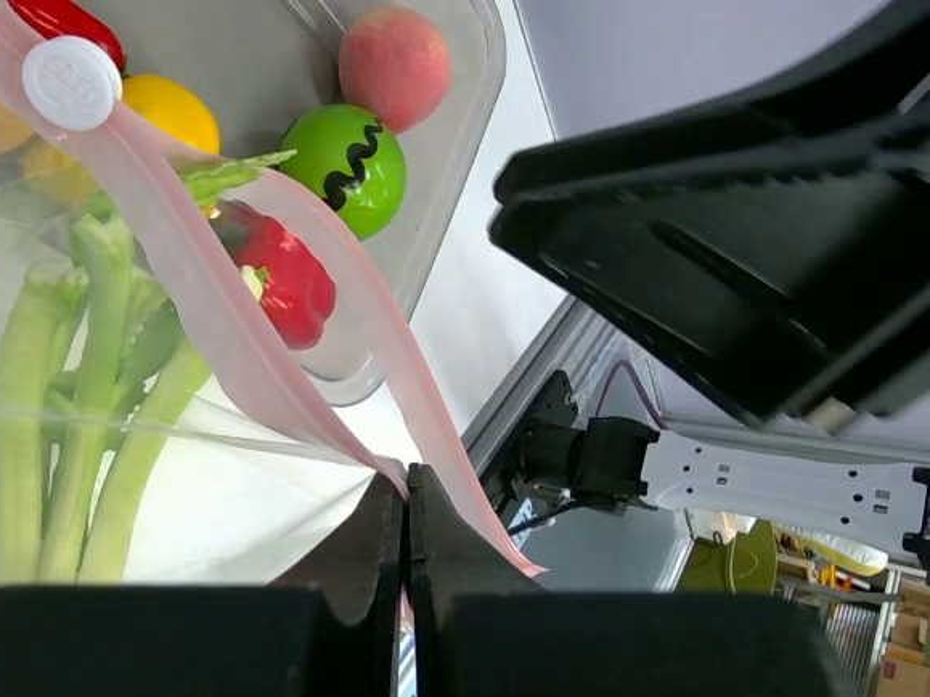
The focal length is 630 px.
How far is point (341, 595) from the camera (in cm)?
7.1
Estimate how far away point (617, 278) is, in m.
0.15
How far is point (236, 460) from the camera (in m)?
0.29
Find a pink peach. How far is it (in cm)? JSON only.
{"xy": [392, 57], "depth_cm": 40.0}
